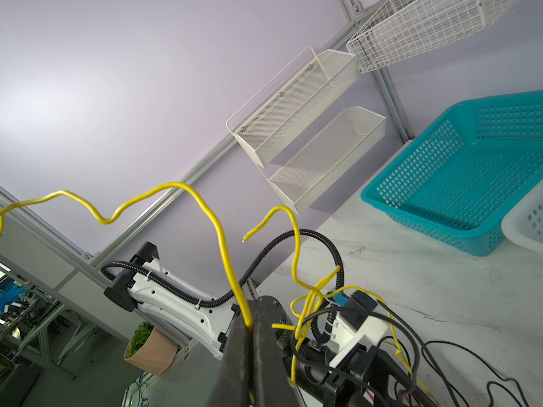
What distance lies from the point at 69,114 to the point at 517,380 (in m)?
0.923

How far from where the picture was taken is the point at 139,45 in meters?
0.515

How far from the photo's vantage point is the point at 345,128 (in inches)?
28.86

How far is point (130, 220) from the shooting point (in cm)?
61.4

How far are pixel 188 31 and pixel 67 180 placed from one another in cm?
47.3

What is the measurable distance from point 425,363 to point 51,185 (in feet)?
2.827

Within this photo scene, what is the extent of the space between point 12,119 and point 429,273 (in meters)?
0.960

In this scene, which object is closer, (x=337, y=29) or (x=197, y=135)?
(x=197, y=135)

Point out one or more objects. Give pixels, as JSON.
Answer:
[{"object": "yellow cable", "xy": [174, 183]}]

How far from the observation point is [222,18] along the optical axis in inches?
22.13

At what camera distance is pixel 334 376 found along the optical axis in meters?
0.267

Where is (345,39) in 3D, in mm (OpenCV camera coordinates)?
(214, -451, 684)

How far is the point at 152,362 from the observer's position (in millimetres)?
694

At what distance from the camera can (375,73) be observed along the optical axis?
29.38 inches

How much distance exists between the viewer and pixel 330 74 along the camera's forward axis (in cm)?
64.6

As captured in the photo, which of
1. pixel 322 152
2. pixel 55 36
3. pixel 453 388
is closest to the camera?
pixel 453 388

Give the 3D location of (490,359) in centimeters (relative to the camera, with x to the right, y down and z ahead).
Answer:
(30.6, 20.5, 36.2)

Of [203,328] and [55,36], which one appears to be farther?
[55,36]
